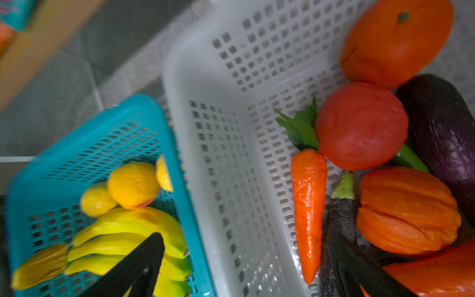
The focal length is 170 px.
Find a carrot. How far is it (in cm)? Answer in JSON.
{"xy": [309, 161], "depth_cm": 16.9}
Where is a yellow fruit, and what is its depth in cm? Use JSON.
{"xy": [132, 185], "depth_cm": 21.5}
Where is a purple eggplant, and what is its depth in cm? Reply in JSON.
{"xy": [441, 133], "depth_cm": 13.8}
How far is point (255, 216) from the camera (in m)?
0.179
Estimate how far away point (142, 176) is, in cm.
22.3
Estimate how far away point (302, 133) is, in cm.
17.0
